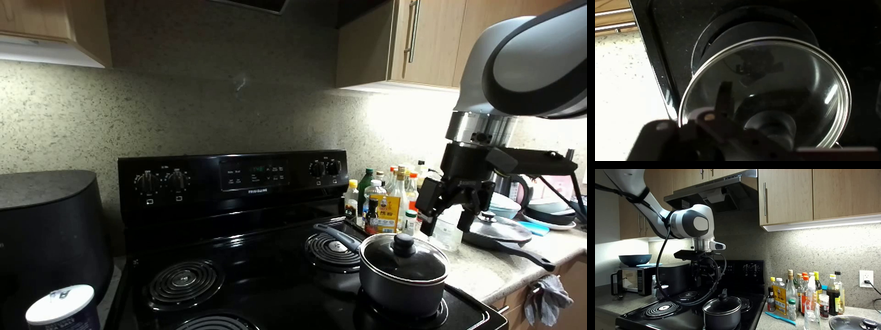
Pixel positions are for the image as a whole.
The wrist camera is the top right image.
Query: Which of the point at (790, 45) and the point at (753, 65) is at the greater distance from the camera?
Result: The point at (753, 65).
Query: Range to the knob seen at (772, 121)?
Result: Around 10.5 inches.
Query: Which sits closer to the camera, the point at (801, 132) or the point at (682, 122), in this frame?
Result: The point at (682, 122).
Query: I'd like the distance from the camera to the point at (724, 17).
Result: Around 13.7 inches.
